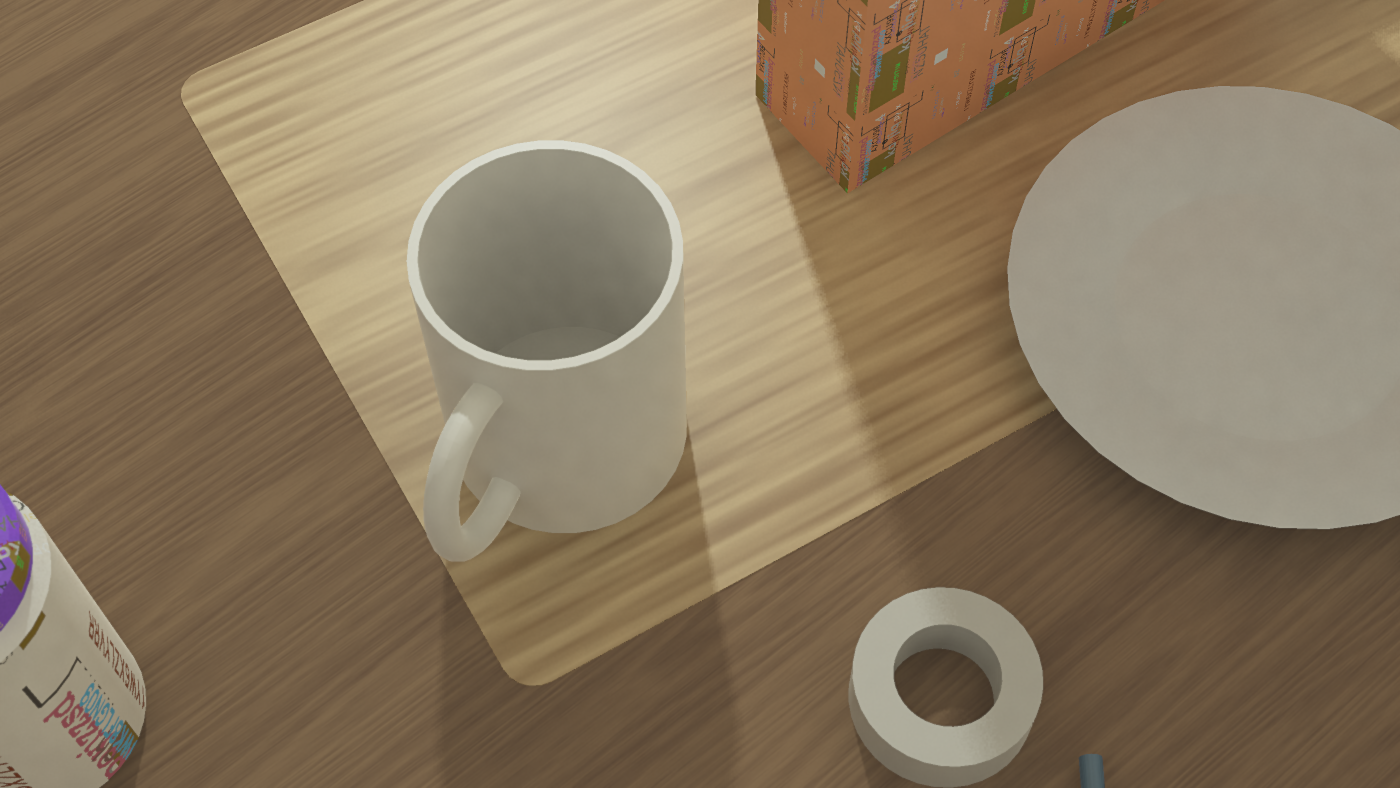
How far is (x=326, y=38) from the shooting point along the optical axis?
70.5cm

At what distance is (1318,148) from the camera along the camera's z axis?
0.663m

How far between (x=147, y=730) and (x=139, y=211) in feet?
0.630

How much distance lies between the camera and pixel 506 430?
1.805 ft

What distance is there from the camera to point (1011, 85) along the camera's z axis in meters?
0.685

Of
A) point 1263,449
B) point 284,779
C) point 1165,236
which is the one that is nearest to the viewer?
point 284,779

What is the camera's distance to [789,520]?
60.7cm

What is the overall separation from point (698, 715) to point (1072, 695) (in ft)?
0.371

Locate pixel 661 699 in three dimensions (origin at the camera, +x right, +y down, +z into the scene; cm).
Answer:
(-1.2, 9.2, 57.8)

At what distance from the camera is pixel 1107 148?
0.660m

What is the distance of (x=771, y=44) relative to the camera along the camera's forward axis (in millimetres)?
656

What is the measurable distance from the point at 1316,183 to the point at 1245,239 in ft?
0.111

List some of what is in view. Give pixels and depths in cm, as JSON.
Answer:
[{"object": "mug", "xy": [549, 293], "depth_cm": 61.9}]

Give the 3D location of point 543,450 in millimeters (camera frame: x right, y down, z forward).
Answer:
(-46, 16, 556)

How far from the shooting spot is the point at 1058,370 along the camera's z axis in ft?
2.022

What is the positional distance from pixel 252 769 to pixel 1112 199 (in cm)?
33.9

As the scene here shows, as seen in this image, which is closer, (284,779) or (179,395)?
(284,779)

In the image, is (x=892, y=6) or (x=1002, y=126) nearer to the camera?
(x=892, y=6)
